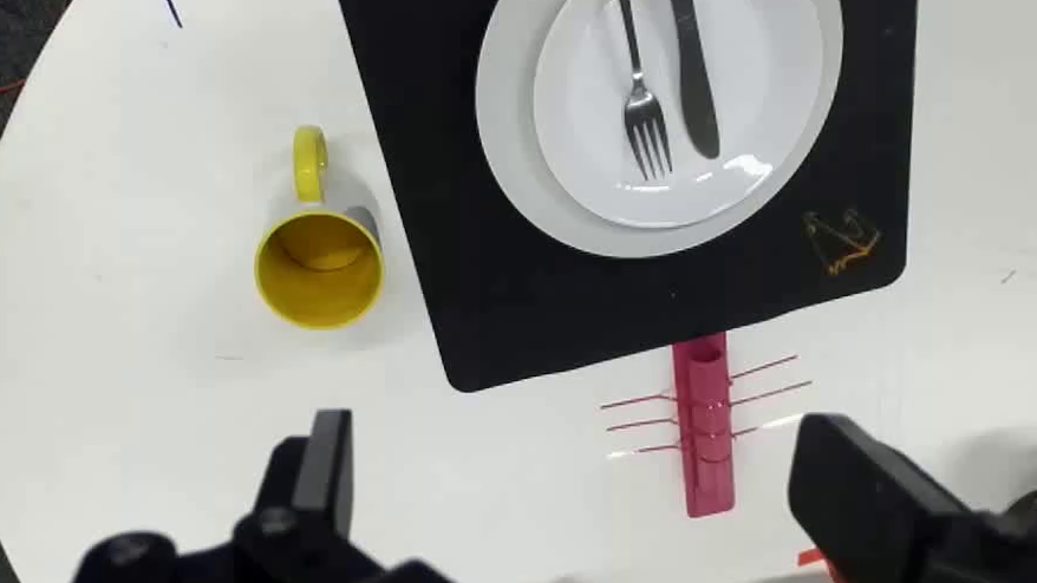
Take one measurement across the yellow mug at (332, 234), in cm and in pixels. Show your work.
Actual size ≈ 7.3 cm
Edges: (280, 217), (381, 250)
Size in the image = sqrt((381 - 280)^2 + (250 - 217)^2) = 106 px
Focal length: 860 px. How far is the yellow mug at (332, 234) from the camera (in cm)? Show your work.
Depth = focal length * actual size / size in the image = 860 * 7.3 / 106 = 59.2 cm
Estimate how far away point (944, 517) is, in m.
0.128
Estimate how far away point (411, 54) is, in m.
0.557
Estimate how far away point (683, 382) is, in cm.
68.3
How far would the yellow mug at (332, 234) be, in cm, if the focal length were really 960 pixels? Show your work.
Depth = focal length * actual size / size in the image = 960 * 7.3 / 106 = 66.1 cm
